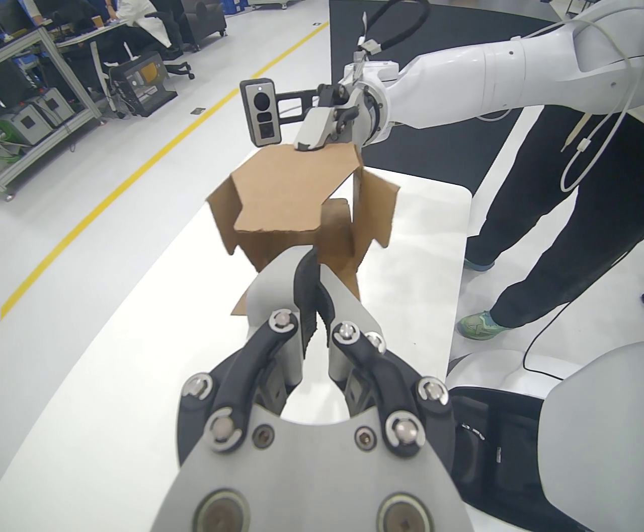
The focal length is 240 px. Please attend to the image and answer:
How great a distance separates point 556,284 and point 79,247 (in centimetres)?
234.9

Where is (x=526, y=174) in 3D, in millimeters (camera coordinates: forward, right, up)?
(664, 622, 274)

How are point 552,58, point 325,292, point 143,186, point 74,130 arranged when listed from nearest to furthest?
1. point 325,292
2. point 552,58
3. point 143,186
4. point 74,130

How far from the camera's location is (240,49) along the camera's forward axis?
3.151 meters

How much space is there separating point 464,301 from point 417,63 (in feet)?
3.580

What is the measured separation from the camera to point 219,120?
6.955 ft

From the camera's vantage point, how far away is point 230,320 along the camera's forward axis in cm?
43.2

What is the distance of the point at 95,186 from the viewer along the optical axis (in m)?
1.761

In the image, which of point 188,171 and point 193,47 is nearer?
point 188,171

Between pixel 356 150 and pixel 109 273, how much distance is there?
1663 mm

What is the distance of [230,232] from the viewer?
0.485 ft

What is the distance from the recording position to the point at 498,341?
3.254ft

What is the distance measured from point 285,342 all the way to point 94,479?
19.36 inches

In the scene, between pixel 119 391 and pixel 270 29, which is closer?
pixel 119 391

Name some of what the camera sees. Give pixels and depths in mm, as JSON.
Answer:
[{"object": "carton", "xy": [293, 196], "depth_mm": 122}]

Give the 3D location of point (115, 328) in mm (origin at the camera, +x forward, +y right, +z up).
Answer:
(441, -377, -115)

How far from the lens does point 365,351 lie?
0.079 meters

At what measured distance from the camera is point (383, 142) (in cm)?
111.8
